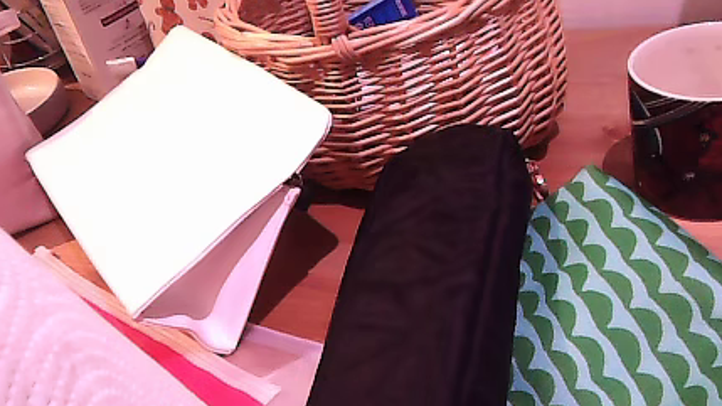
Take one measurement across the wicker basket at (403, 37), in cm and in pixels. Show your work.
Actual size: about 21.1 cm
Edges: (214, 29), (562, 29)
Apparent size = 562 - 214 = 348 px
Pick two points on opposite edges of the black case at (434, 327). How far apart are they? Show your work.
Actual size: about 8.4 cm
Edges: (332, 314), (512, 338)
Apparent size = sqrt((512 - 332)^2 + (338 - 314)^2) = 182 px
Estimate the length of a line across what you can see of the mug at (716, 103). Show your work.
Actual size: about 10.6 cm
Edges: (716, 22), (716, 219)
Apparent size = 219 - 22 = 197 px
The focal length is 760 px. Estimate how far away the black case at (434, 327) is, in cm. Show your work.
Depth = focal length * actual size / apparent size = 760 * 8.4 / 182 = 35.1 cm
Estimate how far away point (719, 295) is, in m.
0.31
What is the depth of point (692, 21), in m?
0.58
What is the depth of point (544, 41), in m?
0.44
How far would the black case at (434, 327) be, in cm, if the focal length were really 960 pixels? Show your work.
Depth = focal length * actual size / apparent size = 960 * 8.4 / 182 = 44.3 cm
